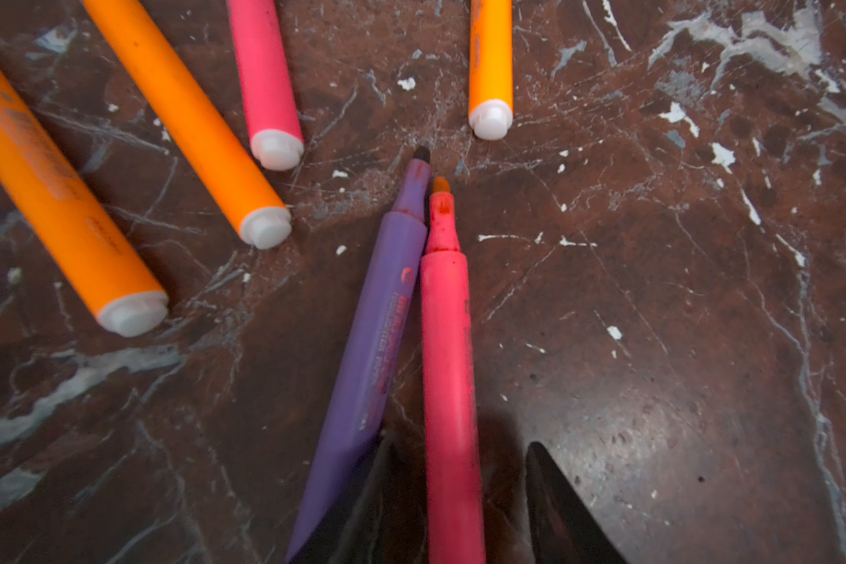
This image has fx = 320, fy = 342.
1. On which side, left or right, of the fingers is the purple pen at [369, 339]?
left
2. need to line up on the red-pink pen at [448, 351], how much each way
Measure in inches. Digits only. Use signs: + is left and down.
(+0.1, -1.1)
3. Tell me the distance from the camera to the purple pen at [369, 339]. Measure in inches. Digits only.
3.7
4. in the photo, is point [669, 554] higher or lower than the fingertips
lower
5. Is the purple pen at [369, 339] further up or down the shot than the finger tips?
up
